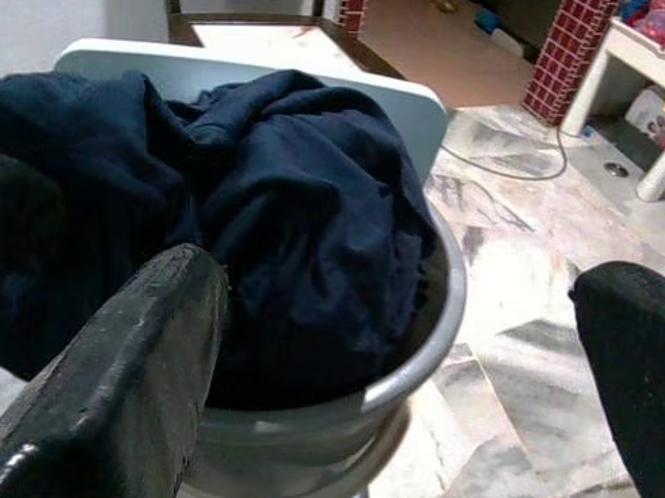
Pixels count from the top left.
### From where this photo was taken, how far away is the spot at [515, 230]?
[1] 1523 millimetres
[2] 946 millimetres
1

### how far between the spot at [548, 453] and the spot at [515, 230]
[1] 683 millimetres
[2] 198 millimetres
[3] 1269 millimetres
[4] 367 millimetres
1

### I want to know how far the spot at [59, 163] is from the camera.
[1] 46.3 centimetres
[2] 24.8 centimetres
2

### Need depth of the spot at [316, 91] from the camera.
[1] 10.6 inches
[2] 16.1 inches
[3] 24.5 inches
2

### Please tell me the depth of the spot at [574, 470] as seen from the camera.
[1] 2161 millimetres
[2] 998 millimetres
2

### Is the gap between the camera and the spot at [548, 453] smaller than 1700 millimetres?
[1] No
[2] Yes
2

